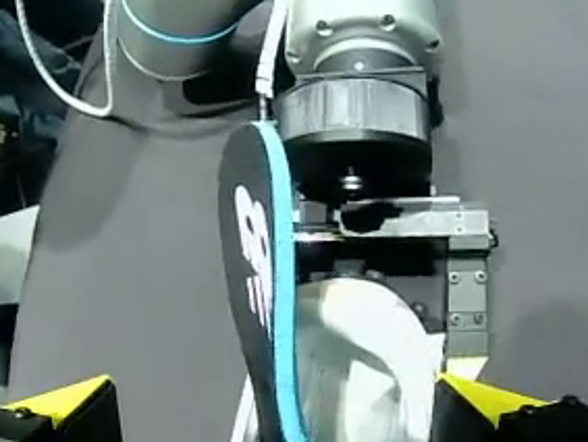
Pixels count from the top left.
Hey, which is nearer the camera, pixel column 204, row 241 or pixel column 188, row 13? Reply in plain English. Pixel column 188, row 13 is in front.
Would you say pixel column 304, row 59 or pixel column 65, row 241 is farther from the camera? Reply in plain English. I'd go with pixel column 65, row 241.
Which is at less depth: pixel column 96, row 287 or pixel column 576, row 115? Reply in plain English. It looks like pixel column 576, row 115 is nearer.
What distance separates pixel column 188, row 13 from pixel column 576, row 115 in centimetres? Reply in plain English. 27.6 cm
